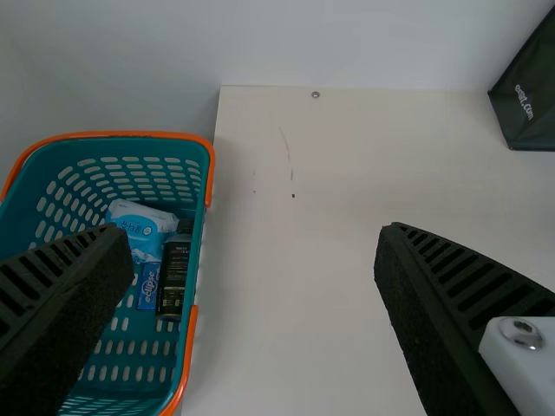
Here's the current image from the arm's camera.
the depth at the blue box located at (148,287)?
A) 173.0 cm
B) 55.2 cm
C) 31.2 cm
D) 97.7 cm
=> B) 55.2 cm
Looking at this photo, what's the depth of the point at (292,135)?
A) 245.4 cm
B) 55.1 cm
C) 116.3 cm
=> B) 55.1 cm
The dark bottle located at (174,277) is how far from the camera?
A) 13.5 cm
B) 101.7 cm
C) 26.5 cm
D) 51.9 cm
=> D) 51.9 cm
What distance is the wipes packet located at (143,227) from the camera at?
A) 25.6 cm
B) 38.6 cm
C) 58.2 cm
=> C) 58.2 cm
